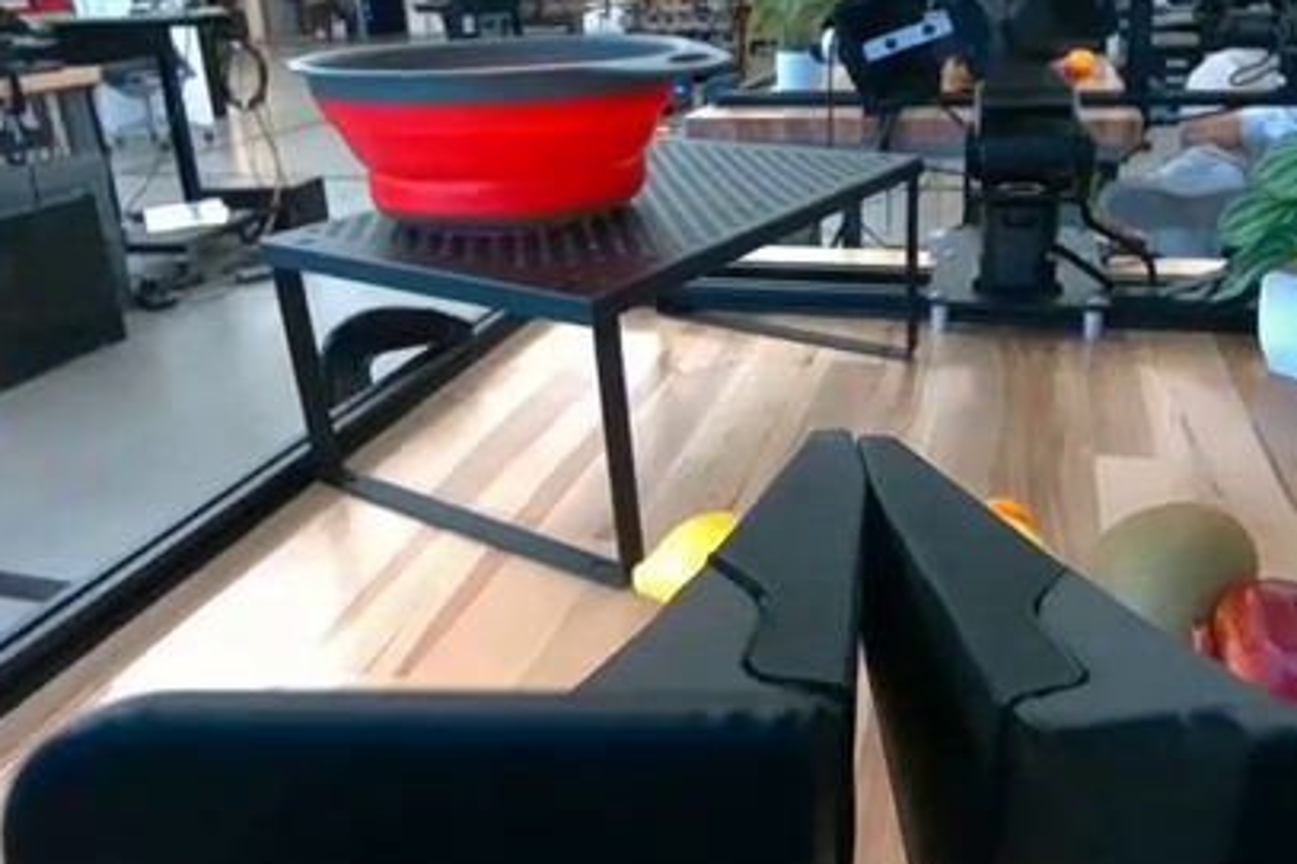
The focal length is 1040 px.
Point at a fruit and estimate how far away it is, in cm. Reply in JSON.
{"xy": [1174, 556], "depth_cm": 38.9}
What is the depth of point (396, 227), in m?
0.524
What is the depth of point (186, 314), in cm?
395.6
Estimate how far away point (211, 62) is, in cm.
430.1
